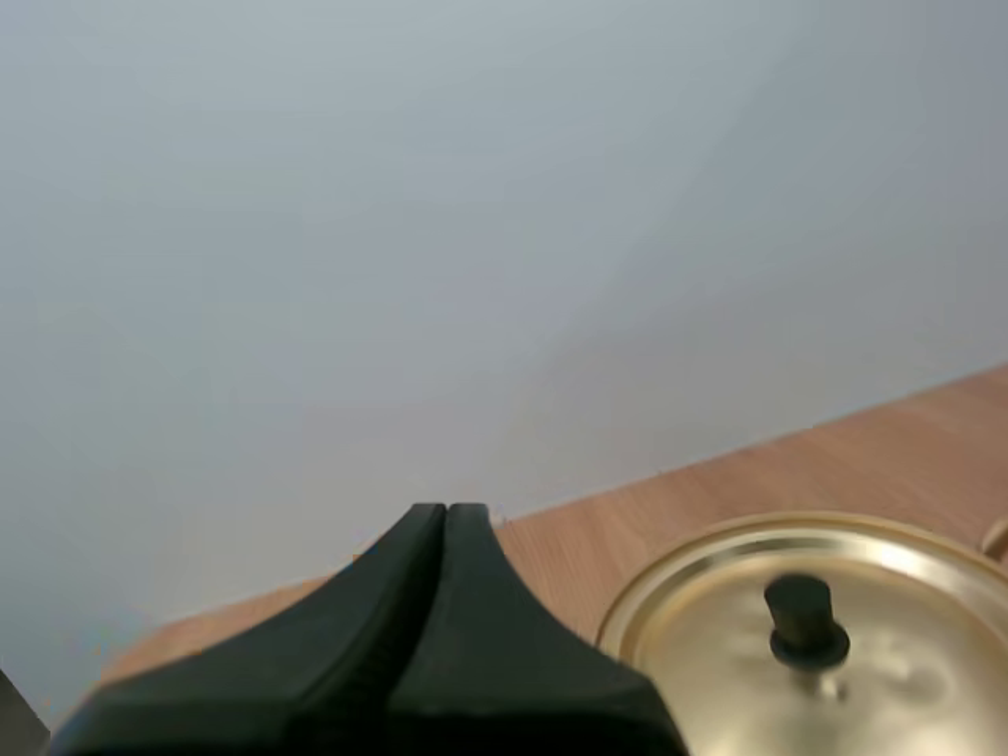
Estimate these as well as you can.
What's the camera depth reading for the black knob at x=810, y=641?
Approximately 21.4 cm.
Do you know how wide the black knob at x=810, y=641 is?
About 2.2 cm across.
